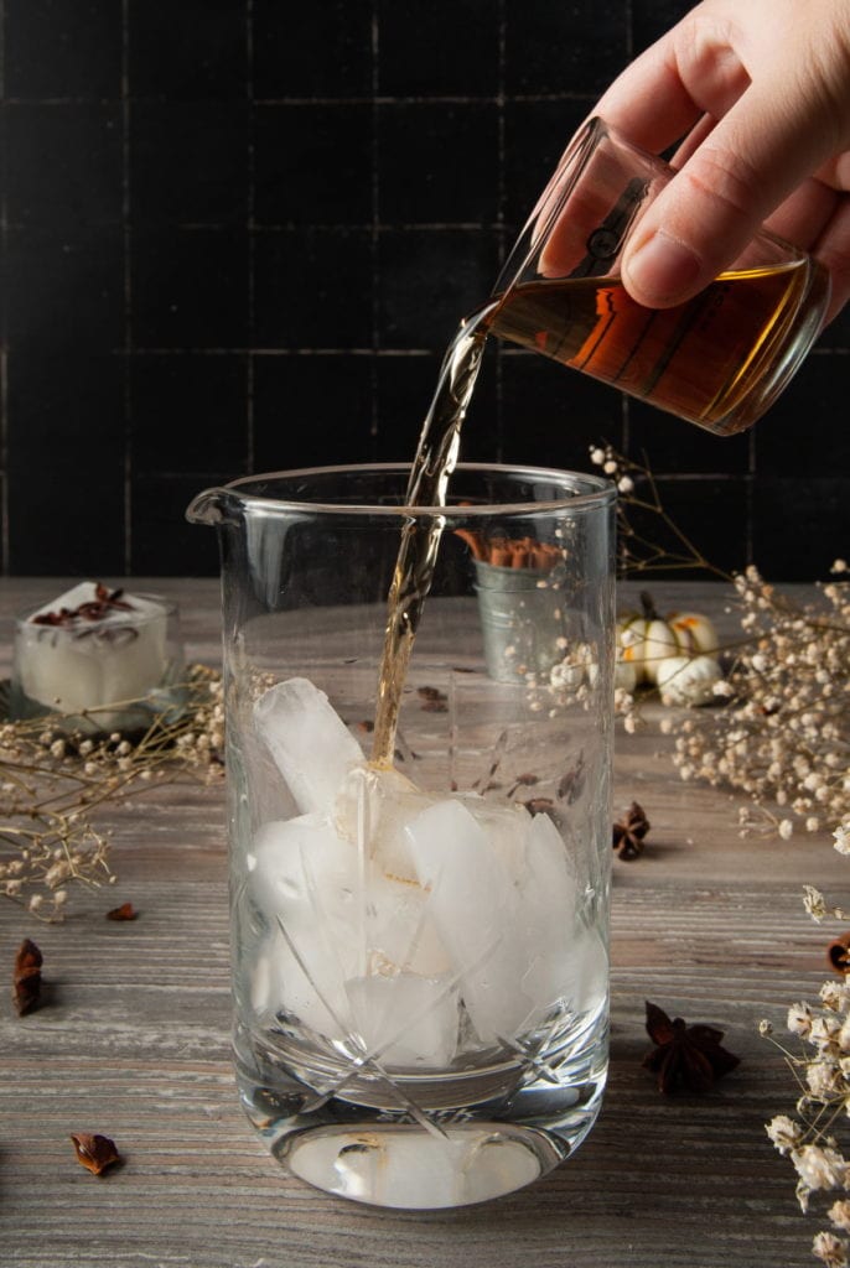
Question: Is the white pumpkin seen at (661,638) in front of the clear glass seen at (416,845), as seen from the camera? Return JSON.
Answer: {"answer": false}

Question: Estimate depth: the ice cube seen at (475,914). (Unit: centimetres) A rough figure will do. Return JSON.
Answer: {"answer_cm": 48}

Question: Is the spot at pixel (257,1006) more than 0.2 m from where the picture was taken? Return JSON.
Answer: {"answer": true}

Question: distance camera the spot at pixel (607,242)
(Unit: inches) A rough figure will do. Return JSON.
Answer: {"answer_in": 22}

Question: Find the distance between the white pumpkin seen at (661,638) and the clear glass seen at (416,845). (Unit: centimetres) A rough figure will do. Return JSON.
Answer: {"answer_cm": 39}

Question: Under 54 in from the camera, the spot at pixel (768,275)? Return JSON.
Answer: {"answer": true}

